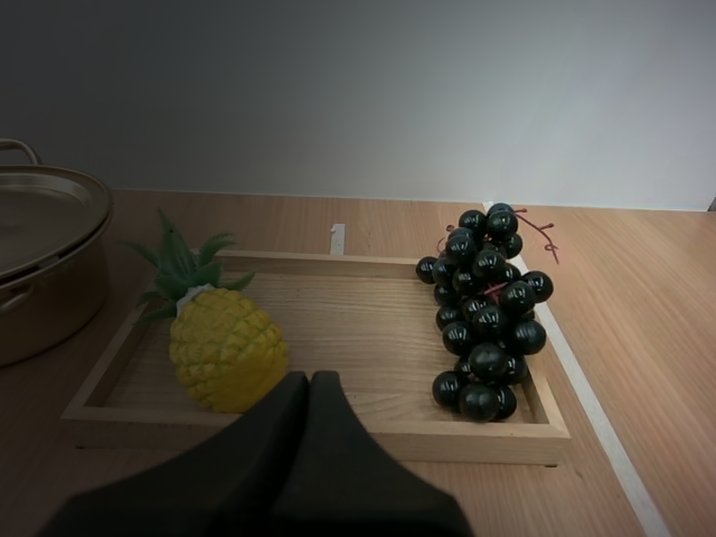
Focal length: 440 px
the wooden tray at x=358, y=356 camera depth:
28.3 centimeters
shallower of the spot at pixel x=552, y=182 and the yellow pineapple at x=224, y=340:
the yellow pineapple at x=224, y=340
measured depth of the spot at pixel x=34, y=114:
42.7 centimeters
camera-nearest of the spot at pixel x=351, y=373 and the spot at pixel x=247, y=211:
the spot at pixel x=351, y=373
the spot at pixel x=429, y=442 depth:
22.4 centimeters
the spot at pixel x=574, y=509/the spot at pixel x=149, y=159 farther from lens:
the spot at pixel x=149, y=159
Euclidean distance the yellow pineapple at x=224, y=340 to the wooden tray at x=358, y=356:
9.8 centimeters
